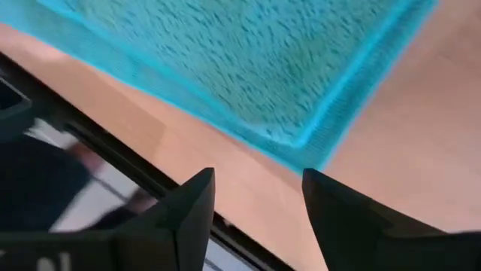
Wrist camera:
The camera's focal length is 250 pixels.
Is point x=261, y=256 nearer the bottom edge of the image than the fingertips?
Yes.
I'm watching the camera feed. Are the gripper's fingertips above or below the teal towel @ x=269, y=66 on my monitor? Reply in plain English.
The gripper's fingertips appear below the teal towel @ x=269, y=66 in the photo.
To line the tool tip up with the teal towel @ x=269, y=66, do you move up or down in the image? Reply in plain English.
In the wrist camera image, pointing straight at the teal towel requires the gripper to move up.
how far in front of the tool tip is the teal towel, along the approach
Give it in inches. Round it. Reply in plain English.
Projected onto the approach axis, the distance from the fingertips to the teal towel comes to 1 inch.
